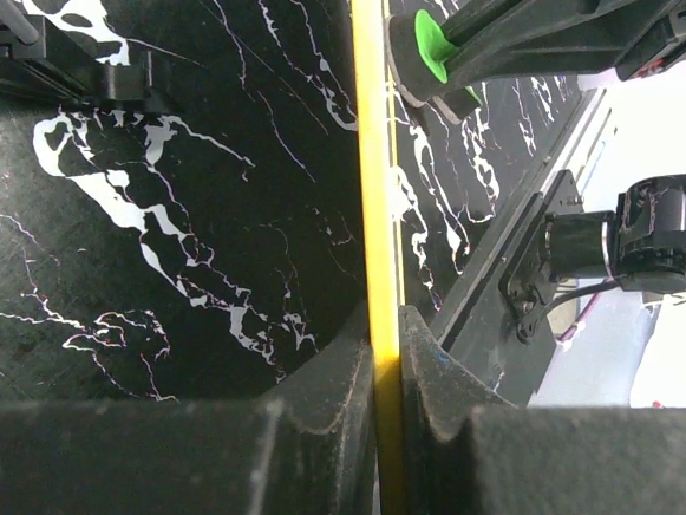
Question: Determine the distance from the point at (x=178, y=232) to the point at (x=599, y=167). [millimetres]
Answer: Approx. 562 mm.

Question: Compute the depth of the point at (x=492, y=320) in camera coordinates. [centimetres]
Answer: Approx. 40.6 cm.

